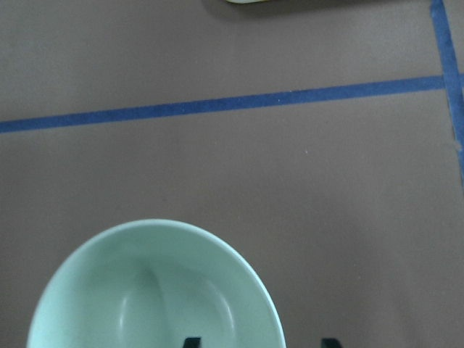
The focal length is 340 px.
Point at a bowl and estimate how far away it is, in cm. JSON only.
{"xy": [150, 283], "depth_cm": 21.5}
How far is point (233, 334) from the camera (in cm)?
20.5
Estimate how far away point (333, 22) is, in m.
0.249
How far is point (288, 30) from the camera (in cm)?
25.3
